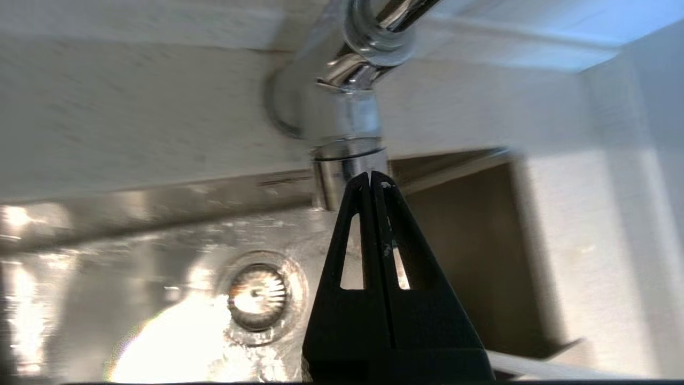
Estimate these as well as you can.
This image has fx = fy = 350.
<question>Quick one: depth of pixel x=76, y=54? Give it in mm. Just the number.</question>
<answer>237</answer>
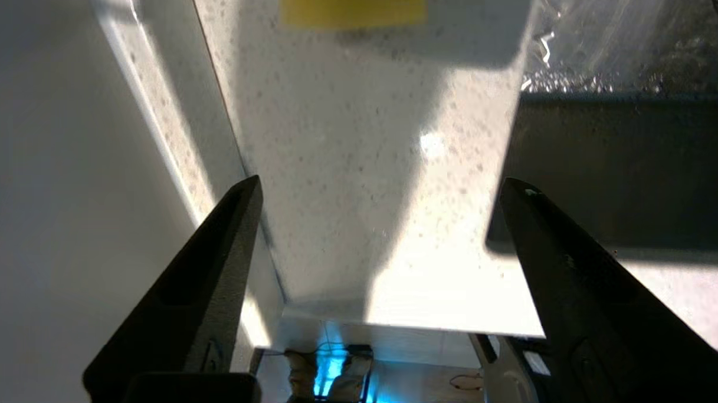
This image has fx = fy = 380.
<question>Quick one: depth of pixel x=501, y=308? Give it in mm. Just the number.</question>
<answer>319</answer>
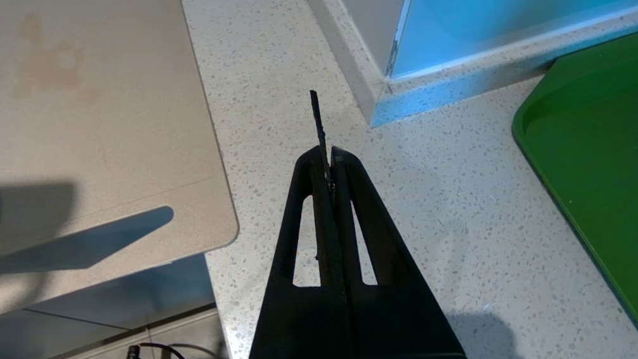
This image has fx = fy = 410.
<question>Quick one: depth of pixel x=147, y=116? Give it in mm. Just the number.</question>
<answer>372</answer>
